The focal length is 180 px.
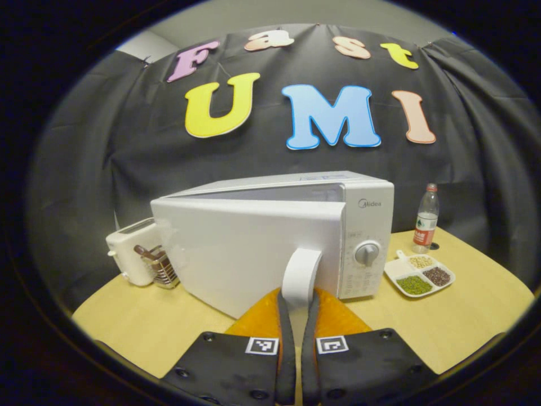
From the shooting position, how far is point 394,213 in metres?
0.575

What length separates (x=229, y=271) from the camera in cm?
19.5

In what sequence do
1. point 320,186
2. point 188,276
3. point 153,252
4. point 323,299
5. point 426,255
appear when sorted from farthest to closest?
point 153,252
point 426,255
point 188,276
point 320,186
point 323,299

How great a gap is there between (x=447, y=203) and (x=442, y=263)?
1.372 ft

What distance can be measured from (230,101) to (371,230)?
0.704 m

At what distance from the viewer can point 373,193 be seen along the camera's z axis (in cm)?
22.3

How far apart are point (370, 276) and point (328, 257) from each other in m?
0.219

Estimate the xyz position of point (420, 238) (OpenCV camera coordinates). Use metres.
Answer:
(0.430, 0.118, 0.377)

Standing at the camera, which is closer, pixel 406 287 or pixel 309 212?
pixel 309 212

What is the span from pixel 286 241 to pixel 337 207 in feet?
0.164

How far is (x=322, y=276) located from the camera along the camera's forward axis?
0.429 ft

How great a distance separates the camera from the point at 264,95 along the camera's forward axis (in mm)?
590

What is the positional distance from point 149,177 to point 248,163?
0.477 meters

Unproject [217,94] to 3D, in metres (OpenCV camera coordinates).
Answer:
(-0.241, -0.510, 0.603)

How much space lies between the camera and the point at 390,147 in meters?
0.550

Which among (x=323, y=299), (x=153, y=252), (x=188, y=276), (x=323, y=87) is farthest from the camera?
(x=323, y=87)

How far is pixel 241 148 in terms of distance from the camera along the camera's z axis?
0.631 meters

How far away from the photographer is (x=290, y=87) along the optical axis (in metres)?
0.572

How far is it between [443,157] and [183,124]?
3.764 ft

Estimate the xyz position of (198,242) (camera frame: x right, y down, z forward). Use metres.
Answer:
(-0.094, 0.056, 0.214)

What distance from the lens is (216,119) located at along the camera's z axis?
0.615 meters

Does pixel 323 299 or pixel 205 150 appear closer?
pixel 323 299

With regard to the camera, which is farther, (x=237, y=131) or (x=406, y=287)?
(x=237, y=131)
